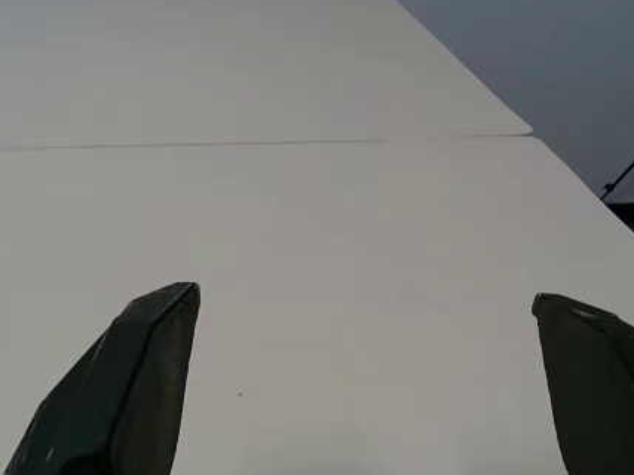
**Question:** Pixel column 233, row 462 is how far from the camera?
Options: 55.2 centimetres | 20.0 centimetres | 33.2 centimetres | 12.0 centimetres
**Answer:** 20.0 centimetres

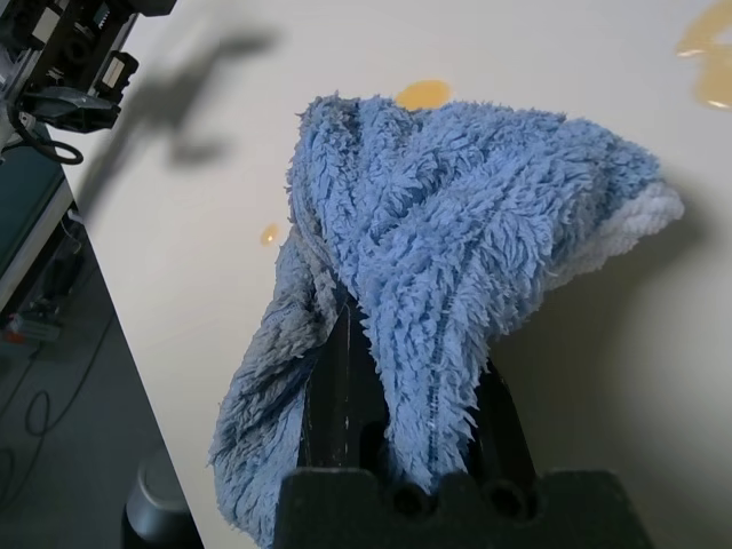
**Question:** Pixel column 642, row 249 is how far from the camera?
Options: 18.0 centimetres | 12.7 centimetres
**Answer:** 12.7 centimetres

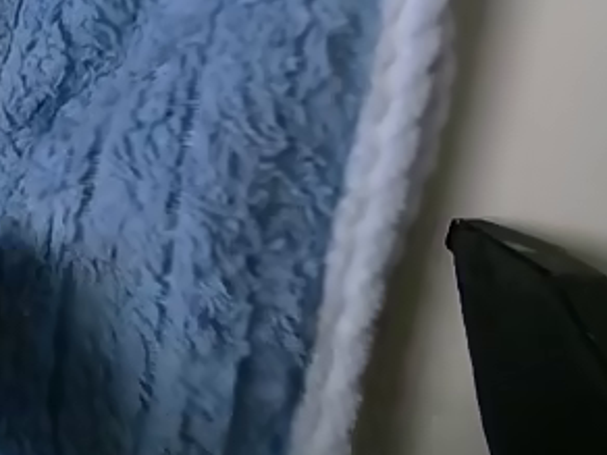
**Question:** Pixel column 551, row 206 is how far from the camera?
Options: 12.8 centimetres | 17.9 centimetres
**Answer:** 12.8 centimetres

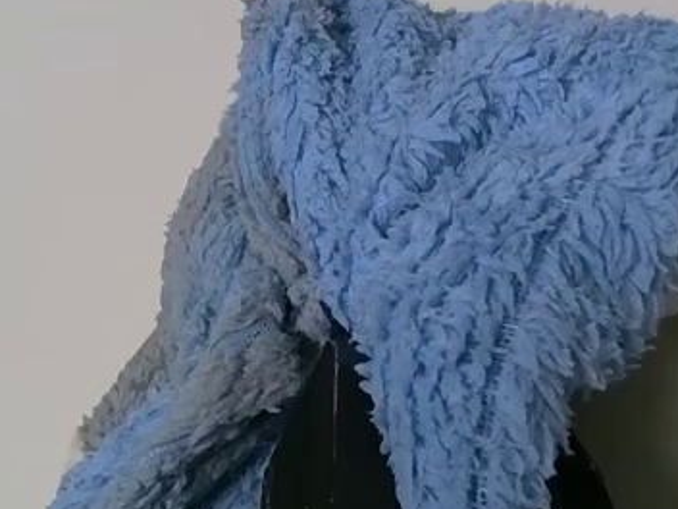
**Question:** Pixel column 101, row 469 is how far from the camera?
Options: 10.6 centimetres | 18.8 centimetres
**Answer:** 10.6 centimetres

